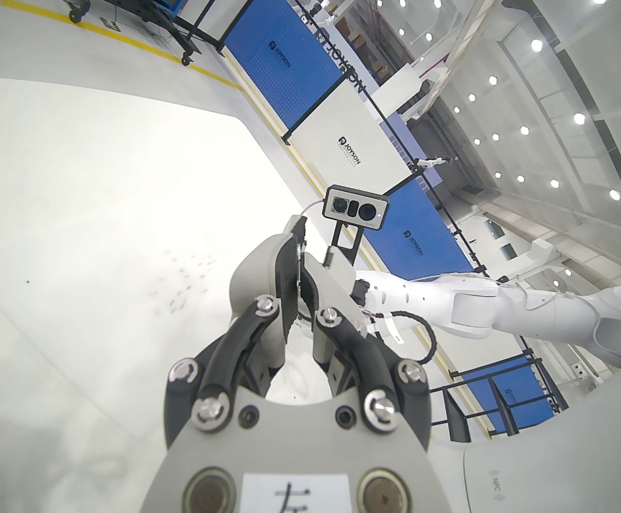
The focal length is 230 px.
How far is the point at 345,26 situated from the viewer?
4920 mm

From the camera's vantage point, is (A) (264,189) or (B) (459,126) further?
(B) (459,126)

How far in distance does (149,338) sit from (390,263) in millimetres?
3158

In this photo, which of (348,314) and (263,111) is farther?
(263,111)

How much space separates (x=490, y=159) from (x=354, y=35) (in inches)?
173.55

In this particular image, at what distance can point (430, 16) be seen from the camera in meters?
4.27

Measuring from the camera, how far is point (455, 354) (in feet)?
11.49

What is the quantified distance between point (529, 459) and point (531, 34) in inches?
229.70

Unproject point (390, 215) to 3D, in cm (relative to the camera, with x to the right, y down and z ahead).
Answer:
(111.2, -50.8, 287.1)

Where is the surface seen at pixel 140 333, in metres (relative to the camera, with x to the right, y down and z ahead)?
(-0.162, 0.078, 0.229)

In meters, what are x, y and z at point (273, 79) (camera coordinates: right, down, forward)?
(-0.318, -2.039, 2.614)

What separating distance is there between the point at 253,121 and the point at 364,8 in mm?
5008

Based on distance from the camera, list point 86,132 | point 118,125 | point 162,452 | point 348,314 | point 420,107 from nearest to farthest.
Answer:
1. point 348,314
2. point 162,452
3. point 86,132
4. point 118,125
5. point 420,107

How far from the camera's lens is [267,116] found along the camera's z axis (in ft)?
9.25

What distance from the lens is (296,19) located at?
2.28 meters

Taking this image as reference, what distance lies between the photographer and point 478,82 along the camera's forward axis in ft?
15.14

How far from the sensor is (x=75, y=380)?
175 millimetres

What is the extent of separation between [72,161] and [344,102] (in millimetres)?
2871

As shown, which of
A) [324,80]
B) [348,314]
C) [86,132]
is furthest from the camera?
[324,80]

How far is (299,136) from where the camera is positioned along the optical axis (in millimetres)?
2841

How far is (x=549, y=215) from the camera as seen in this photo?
4536 millimetres

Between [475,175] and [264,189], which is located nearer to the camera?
[264,189]

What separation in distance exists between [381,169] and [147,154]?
9.023 feet
